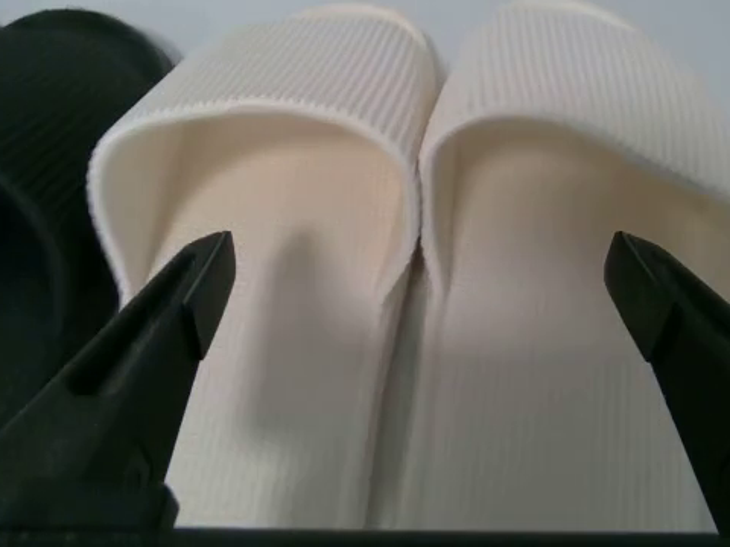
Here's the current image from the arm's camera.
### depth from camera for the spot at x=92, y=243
That's 17.4 centimeters.

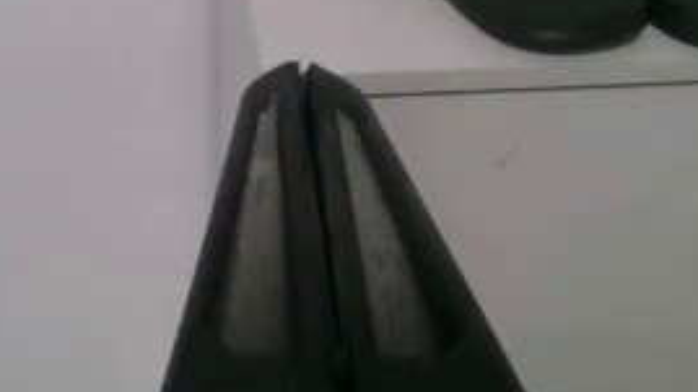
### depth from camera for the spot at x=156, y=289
That's 81.5 centimeters.

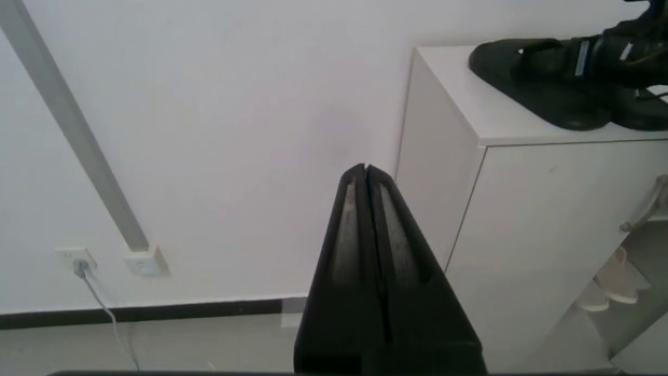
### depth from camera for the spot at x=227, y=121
That's 68.2 centimeters.

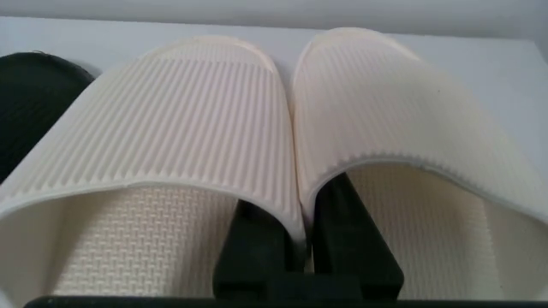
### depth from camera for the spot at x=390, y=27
That's 28.2 centimeters.

